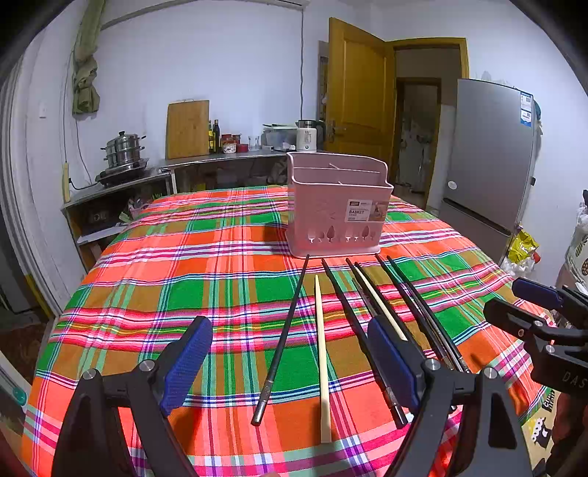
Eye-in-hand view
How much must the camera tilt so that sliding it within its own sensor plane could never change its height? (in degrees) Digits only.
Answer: 61
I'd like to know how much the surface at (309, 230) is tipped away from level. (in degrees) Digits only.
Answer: 89
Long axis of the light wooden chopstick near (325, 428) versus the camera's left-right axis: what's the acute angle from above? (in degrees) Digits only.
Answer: 87
